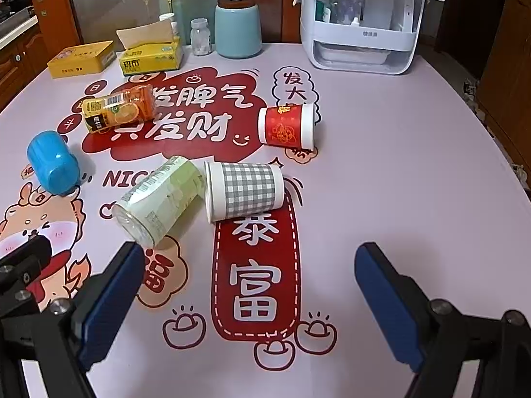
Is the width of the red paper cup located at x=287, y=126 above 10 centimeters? No.
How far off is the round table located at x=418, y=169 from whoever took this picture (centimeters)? 40.1 centimeters.
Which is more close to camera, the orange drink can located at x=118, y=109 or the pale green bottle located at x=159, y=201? The pale green bottle.
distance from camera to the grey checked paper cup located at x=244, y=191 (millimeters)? 314 millimeters.
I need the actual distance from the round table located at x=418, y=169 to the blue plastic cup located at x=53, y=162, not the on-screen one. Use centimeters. 53.8 centimeters.
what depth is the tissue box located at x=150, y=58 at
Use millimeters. 596 millimeters.
